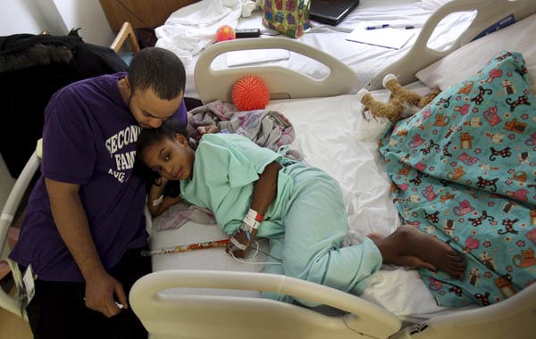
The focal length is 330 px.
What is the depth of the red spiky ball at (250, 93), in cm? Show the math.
Opposite edges: (231, 93), (269, 93)
True span ≈ 21.4 cm
Apparent span = 269 − 231 = 38 px
Distance = focal length × true span ÷ apparent span = 330 × 21.4 ÷ 38 = 185.8 cm
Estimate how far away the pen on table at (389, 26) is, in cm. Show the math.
Opposite edges: (365, 27), (415, 26)
True span ≈ 36.5 cm
Apparent span = √((415 − 365)² + (27 − 26)²) = 50 px
Distance = focal length × true span ÷ apparent span = 330 × 36.5 ÷ 50 = 240.9 cm
